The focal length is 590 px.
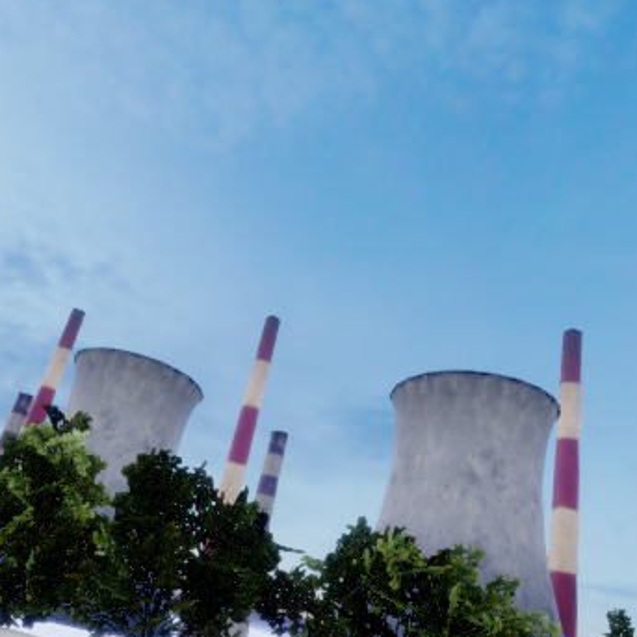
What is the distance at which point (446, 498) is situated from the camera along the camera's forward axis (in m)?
76.0

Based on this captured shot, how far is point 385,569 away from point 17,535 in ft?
37.2

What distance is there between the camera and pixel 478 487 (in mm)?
76266

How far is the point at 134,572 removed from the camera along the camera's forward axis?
50.8 ft

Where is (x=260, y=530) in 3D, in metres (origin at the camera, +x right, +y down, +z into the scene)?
(-1.78, 6.59, 17.14)

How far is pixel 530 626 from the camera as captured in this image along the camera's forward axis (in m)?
15.5

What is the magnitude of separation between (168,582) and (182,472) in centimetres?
334

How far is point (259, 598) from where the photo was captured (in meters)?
16.9

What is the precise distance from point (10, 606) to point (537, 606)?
6943cm

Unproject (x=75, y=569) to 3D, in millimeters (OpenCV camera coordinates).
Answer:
(-7146, 7492, 16055)

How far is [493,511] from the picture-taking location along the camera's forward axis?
7460cm

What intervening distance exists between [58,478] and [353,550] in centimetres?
989

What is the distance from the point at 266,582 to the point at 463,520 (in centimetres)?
6393

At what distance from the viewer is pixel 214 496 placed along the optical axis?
1956cm

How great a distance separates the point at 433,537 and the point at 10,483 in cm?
6511

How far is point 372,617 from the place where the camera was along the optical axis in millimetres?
15521

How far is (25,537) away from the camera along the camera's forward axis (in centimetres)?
1567

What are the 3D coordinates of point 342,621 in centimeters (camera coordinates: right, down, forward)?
(77, 1019, 1848)
